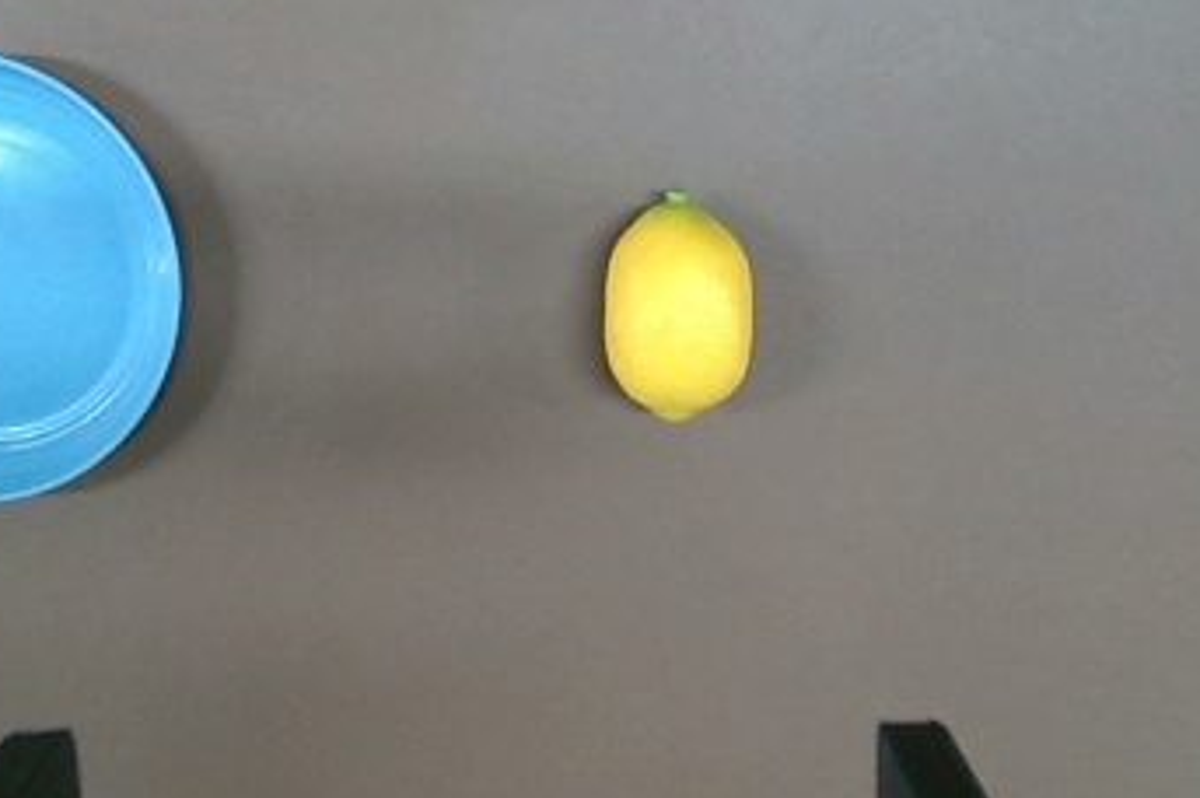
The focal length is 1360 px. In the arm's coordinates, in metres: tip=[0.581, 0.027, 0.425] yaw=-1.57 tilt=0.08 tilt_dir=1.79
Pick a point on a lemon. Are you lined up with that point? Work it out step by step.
Lemon: pixel (676, 295)
Spot straight below the gripper: (609, 270)
Offset right in the picture ≈ 0.027 m
Offset up in the picture ≈ -0.006 m
Picture right, in the arm's axes = (cos(yaw), sin(yaw)) = (cos(-1.57), sin(-1.57)) = (0.001, -1.000)
Picture up, in the arm's axes = (-sin(yaw), cos(yaw)) = (1.000, 0.001)
Move = offset right × picture right + offset up × picture up = 0.027 × (0.001, -1.000) + (-0.006) × (1.000, 0.001) = (-0.006, -0.027) m
New position = tip + move = (0.581, 0.027) + (-0.006, -0.027) = (0.575, 0.000) m
Length of the move = √((-0.006)² + (-0.027)²) = 0.028 m
Lined up (within 0.02 m)? 0.028 ≥ 0.02, so no
